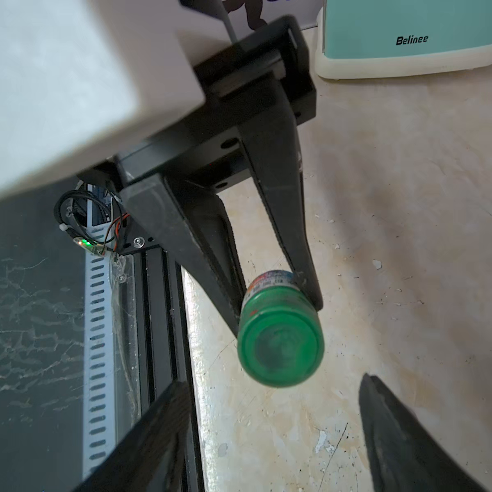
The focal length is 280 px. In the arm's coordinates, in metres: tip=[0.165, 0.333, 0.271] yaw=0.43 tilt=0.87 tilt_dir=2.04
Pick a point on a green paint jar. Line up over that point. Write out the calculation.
Green paint jar: at (281, 335)
Where the gripper would land: (275, 391)
Error right in the image ≈ 0.003 m
Error up in the image ≈ 0.018 m
Image right, in the arm's axes = (cos(yaw), sin(yaw)) = (cos(0.43), sin(0.43)) = (0.909, 0.417)
Image up, in the arm's axes = (-sin(yaw), cos(yaw)) = (-0.417, 0.909)
Move = error right × image right + error up × image up = 0.003 × (0.909, 0.417) + 0.018 × (-0.417, 0.909) = (-0.005, 0.018) m
Target = tip + move = (0.165, 0.333) + (-0.005, 0.018) = (0.160, 0.351) m
Distance to move = √((-0.005)² + 0.018²) = 0.019 m
Already lined up (within 0.02 m)? 0.019 < 0.02, so yes
